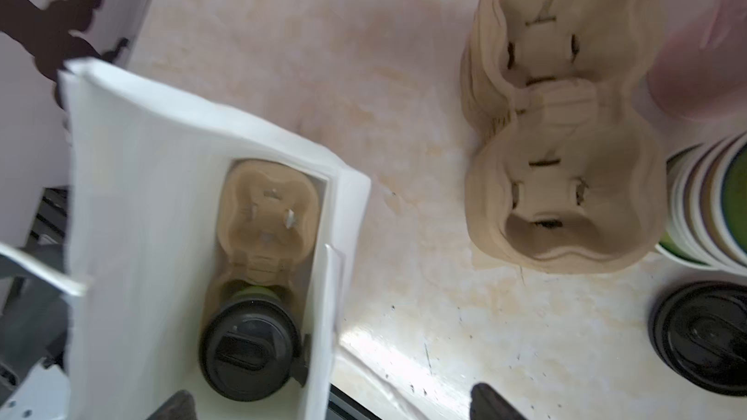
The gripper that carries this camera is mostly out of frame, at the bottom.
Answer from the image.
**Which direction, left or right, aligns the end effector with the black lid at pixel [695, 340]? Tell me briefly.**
I'd say right.

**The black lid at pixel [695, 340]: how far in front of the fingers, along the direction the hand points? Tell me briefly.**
About 15.1 cm.

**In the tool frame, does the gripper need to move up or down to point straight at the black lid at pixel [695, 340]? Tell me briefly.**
It's down in the gripper's frame.

